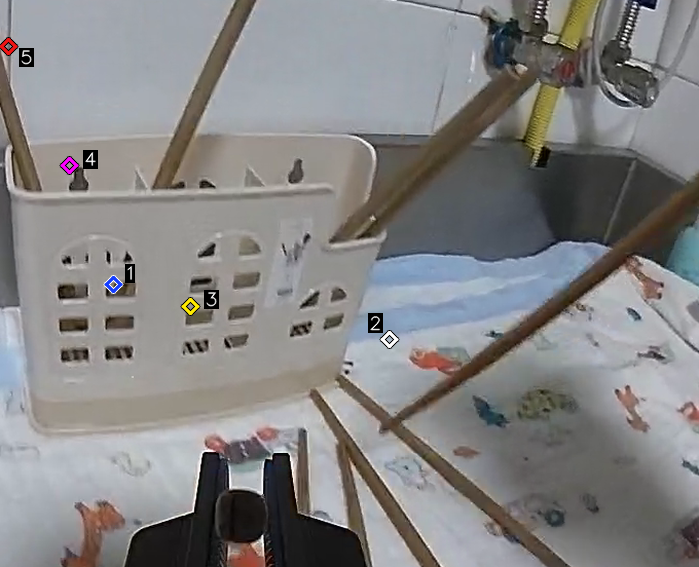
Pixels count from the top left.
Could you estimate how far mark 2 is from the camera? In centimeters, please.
Close to 45.3 cm.
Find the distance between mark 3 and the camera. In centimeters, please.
29.8 cm from the camera.
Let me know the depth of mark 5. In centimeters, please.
I'd estimate 30.9 cm.
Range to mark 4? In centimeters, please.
Approximately 28.9 cm.
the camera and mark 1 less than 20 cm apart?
no
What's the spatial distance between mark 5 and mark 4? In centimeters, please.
Roughly 9.9 cm in a straight line.
